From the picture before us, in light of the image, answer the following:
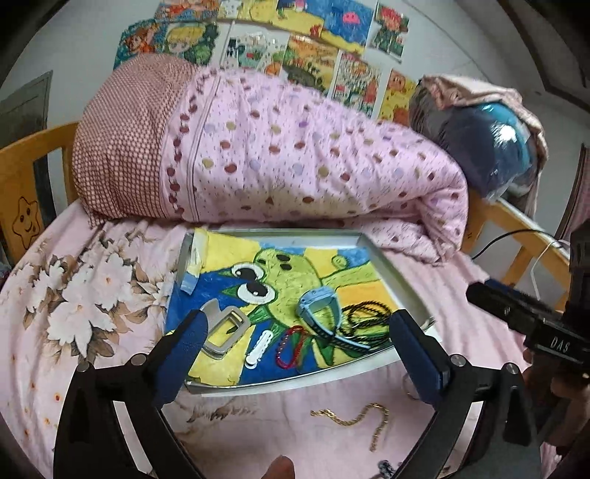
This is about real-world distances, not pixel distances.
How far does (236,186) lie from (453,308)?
46.5 centimetres

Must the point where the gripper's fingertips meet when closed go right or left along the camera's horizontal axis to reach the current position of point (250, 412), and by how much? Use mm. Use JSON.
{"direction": "left", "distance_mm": 46}

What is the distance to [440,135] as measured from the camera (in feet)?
1.784

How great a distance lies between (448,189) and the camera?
42.1cm

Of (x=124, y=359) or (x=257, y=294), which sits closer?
(x=124, y=359)

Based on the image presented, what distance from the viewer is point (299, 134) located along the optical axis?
1.199 feet

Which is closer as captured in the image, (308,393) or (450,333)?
(308,393)

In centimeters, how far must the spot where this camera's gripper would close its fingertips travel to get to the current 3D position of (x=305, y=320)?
16.2

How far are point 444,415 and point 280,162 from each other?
14.35 inches

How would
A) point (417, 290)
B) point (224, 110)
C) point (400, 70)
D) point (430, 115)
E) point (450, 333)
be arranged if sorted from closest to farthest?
point (450, 333) → point (224, 110) → point (417, 290) → point (430, 115) → point (400, 70)

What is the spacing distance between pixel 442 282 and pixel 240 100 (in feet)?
1.868

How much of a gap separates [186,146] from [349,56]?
3.462 ft

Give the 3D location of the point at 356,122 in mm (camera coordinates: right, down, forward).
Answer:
(133, -278, 432)

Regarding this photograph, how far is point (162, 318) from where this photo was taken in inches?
9.45

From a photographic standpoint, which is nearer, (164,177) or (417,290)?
(164,177)

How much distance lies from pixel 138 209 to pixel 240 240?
21.8cm

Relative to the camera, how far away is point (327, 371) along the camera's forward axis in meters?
0.241

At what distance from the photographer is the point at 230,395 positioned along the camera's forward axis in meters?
0.193

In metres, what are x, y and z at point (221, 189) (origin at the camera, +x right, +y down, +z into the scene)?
(-0.122, -0.096, 0.348)

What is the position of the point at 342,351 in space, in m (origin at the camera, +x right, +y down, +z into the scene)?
(0.060, 0.132, 0.267)

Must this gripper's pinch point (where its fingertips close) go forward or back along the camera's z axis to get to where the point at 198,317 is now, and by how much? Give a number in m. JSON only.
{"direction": "back", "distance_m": 0.028}

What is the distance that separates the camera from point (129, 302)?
0.247 metres

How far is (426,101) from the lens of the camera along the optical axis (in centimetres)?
57.1

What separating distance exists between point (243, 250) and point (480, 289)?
341mm

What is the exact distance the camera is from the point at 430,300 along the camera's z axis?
0.379m

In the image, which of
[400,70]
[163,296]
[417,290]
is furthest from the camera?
[400,70]

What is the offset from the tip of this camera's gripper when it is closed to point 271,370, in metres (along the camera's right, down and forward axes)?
(-0.027, 0.103, 0.098)
